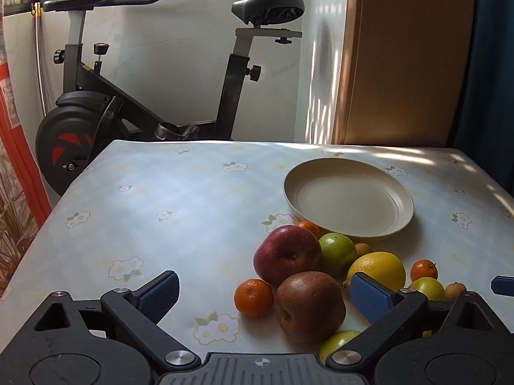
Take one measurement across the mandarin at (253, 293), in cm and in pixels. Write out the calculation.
Real size: about 3.9 cm
Endpoints: (253, 278), (253, 319)
Apparent size = 319 - 278 = 41 px
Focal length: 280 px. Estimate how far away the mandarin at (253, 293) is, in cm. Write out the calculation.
Depth = focal length * real size / apparent size = 280 * 3.9 / 41 = 26.6 cm
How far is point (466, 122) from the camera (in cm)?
58.6
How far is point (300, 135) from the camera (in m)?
1.119
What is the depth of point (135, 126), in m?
0.877
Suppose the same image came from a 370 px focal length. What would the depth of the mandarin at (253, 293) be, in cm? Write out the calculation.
Depth = focal length * real size / apparent size = 370 * 3.9 / 41 = 35.2 cm
